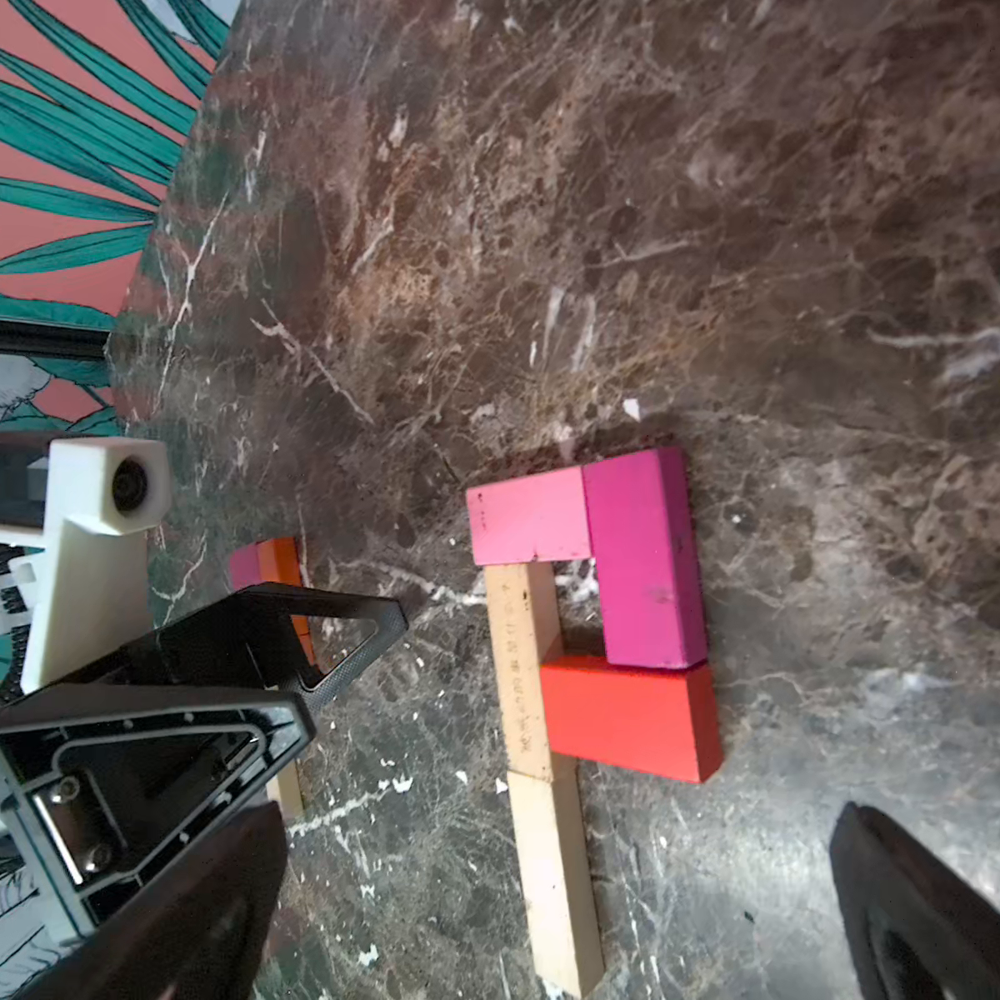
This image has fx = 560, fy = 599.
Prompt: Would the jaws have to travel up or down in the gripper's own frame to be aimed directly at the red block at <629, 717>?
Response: Down.

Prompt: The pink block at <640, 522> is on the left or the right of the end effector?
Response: Right.

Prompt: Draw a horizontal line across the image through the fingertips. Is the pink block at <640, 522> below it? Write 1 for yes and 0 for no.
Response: 0.

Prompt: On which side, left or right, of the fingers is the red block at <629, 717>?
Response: Right.

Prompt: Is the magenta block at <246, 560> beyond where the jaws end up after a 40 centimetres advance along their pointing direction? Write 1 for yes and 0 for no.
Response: 0

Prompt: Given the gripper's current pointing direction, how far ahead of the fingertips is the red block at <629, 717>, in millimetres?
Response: Roughly 68 millimetres.

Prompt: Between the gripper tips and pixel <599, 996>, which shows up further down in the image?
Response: Pixel <599, 996>.

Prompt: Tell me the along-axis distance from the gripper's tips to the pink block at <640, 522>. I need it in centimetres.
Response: Roughly 8.5 centimetres.

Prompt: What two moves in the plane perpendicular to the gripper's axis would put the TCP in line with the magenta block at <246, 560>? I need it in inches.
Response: Left: 8.6 inches, then down: 4.6 inches.

